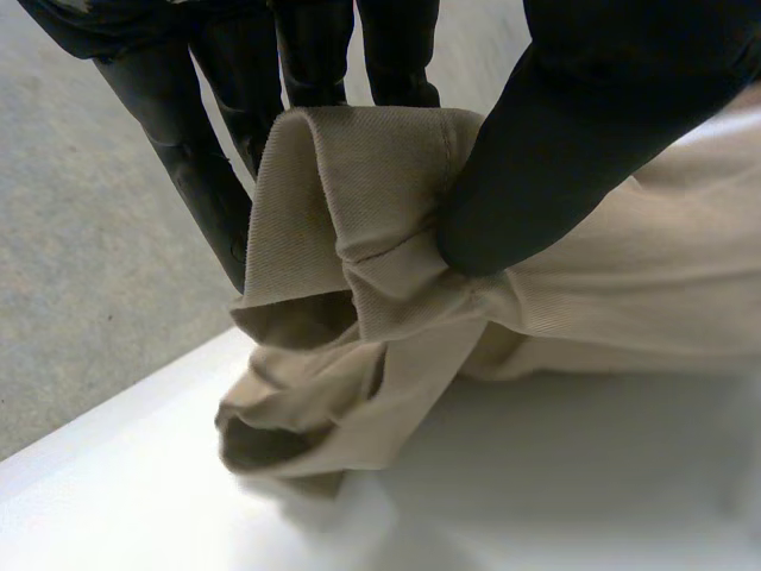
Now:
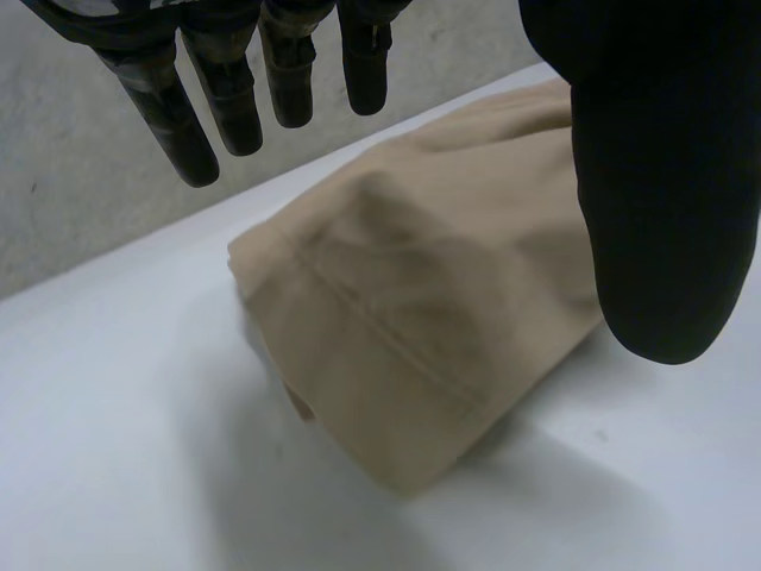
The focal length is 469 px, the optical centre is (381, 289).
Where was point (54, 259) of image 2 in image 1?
[124, 374]
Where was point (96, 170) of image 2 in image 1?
[158, 297]
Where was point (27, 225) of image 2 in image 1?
[104, 348]
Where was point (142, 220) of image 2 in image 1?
[194, 334]
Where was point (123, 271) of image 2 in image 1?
[184, 384]
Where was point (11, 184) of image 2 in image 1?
[93, 317]
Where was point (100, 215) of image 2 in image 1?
[161, 334]
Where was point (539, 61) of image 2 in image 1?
hidden
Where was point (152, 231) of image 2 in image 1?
[203, 342]
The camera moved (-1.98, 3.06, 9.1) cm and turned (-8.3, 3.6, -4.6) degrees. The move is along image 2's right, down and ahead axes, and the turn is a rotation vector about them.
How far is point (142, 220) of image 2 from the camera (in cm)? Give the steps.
Same point in image 1: (194, 334)
Lens distortion: small
Without the rotation = (194, 334) rotated by (8.3, -3.6, 4.6) degrees = (159, 250)
Disparity in y = 250 - 220 = 30 px
Pixels from centre = 250 - 289 = -39 px
Depth = (focal length · move down - pixels from centre · move ahead) / disparity = (469 · 3.06 - (-39) · 9.1) / 30 = (1435.14 - (-354.9)) / 30 = 1790.04 / 30 = 59.7 cm
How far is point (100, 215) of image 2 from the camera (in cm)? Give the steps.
Same point in image 1: (161, 334)
Lens distortion: small
Without the rotation = (161, 334) rotated by (8.3, -3.6, 4.6) degrees = (124, 247)
Disparity in y = 247 - 215 = 32 px
Pixels from centre = 247 - 289 = -42 px
Depth = (focal length · move down - pixels from centre · move ahead) / disparity = (469 · 3.06 - (-42) · 9.1) / 32 = (1435.14 - (-382.2)) / 32 = 1817.34 / 32 = 56.8 cm
